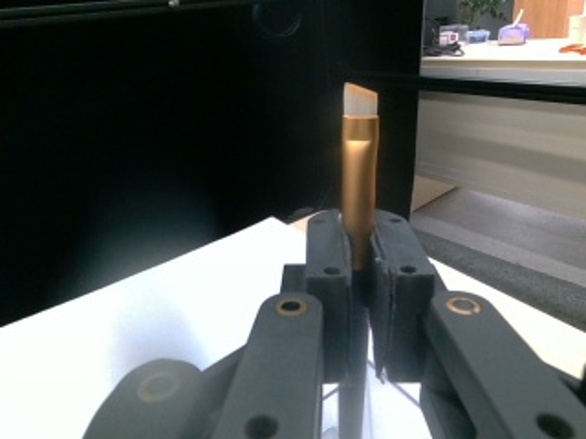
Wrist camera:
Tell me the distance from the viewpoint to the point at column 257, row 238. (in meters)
Depth: 0.554 meters.
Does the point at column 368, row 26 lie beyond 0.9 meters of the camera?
yes
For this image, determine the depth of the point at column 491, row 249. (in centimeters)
153.7 centimeters from the camera.
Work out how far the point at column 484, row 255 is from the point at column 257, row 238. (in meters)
roughly 1.256 meters
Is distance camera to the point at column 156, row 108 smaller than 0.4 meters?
no
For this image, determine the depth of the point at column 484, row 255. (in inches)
Roughly 59.6 inches from the viewpoint.
